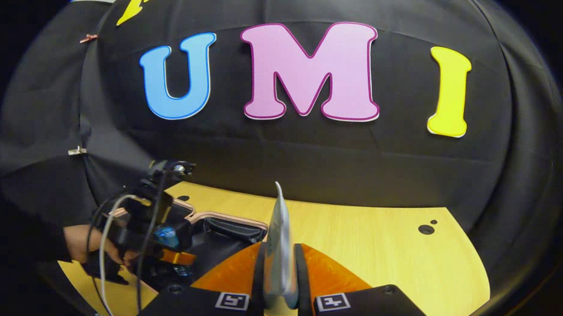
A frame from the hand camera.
(1) Point (362, 205) is how far from point (354, 283)? (in centimeters)
Solution: 59.5 centimetres
(2) quick q: point (362, 205) under 100 centimetres from the cam? Yes or no?
Solution: yes
(3) Compared with point (257, 58), is point (362, 183) closer to the camera? Yes or no?
Solution: no
(4) What depth would a depth sensor at the camera report for point (336, 151)? (in centimeters)
Solution: 53.2 centimetres
(5) What distance separates point (218, 101) from the camera? (in centimeters)
Solution: 53.6 centimetres
(6) I'm wondering how far point (218, 101) is from point (336, 151). (in centimeters)
Solution: 38.1 centimetres
(7) Between point (362, 183) and point (257, 58), how far is it? (in centimeters)
Solution: 51.4 centimetres
